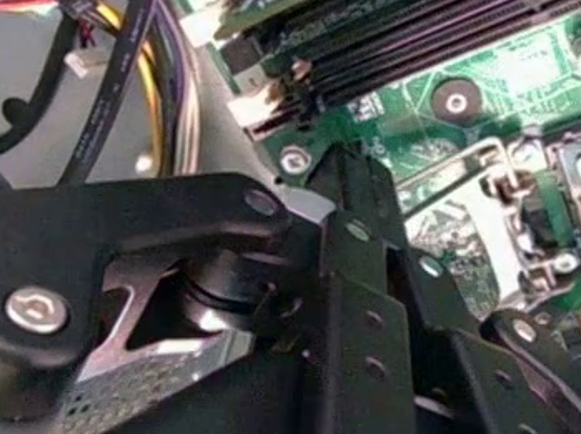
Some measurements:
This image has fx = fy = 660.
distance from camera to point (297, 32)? 152 millimeters
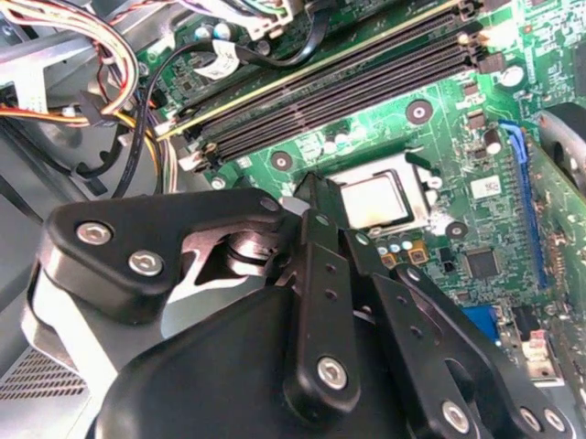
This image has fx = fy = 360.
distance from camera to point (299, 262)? 97 millimeters
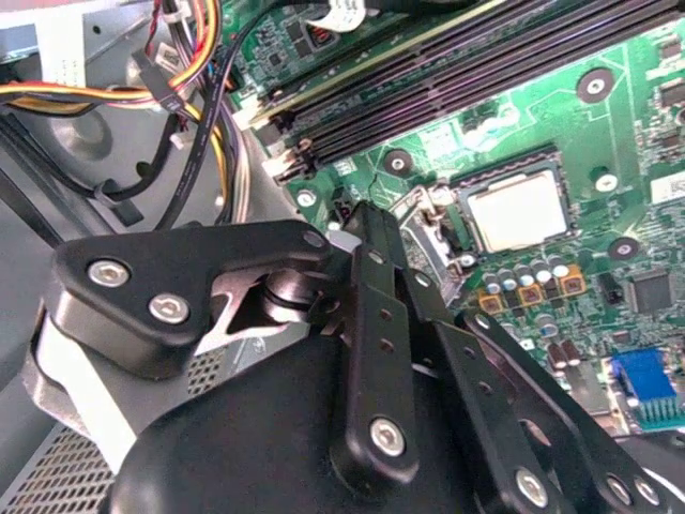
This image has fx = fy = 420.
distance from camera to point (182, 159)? 204 millimeters
